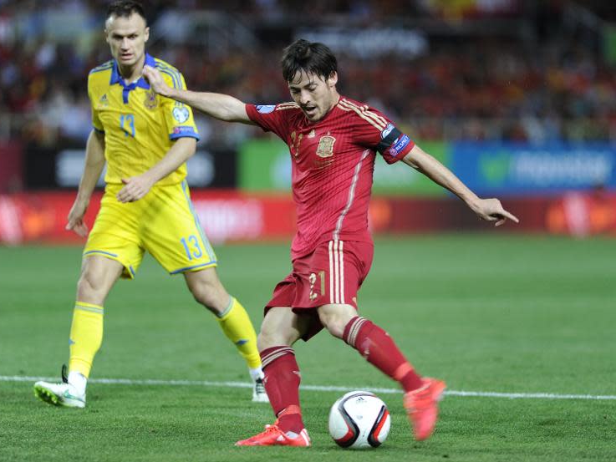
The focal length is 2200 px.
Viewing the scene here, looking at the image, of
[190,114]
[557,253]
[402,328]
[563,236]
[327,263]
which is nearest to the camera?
[327,263]

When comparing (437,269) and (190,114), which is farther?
(437,269)

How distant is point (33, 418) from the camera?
1220cm

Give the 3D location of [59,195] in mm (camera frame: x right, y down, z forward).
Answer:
(-4981, -704, 44159)

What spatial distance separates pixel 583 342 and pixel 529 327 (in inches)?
84.9

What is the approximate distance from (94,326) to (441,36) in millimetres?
53414

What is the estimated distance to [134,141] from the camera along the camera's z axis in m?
13.8

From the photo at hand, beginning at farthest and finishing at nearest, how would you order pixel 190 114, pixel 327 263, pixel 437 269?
pixel 437 269
pixel 190 114
pixel 327 263

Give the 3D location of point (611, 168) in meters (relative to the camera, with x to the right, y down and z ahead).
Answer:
(7.25, -1.50, 52.59)

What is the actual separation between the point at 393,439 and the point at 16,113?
37.0 m

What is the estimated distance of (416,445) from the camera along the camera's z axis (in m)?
10.7

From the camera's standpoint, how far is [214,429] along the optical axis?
11.6 metres

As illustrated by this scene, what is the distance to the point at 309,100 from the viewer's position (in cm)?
1075

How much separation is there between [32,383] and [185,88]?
2.71 m

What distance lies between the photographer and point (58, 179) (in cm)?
4400

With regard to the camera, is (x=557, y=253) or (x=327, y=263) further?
(x=557, y=253)

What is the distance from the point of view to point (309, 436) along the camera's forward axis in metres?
11.3

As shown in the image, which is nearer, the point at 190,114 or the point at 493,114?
the point at 190,114

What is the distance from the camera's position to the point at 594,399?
1349cm

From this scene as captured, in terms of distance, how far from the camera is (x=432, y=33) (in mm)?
65810

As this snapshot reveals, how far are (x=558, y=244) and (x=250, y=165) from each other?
6820mm

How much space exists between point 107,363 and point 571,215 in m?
36.5

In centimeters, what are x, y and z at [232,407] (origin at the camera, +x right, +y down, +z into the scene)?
(-45, 106, 1316)
